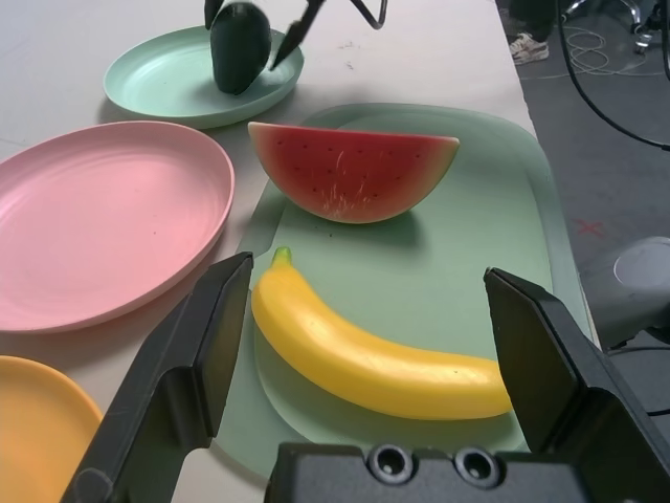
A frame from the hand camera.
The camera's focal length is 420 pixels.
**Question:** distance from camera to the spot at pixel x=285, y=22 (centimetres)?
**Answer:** About 54.8 cm from the camera.

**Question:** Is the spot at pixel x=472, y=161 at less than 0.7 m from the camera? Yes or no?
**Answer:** Yes.

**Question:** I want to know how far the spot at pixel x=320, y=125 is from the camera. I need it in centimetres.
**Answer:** Maybe 38.1 cm.

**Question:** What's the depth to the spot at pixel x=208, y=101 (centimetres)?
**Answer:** Looks like 41.3 cm.

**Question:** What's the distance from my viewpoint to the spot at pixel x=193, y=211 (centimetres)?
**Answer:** That's 30.9 cm.

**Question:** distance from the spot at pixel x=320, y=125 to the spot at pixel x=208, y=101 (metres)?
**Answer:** Around 0.123 m.

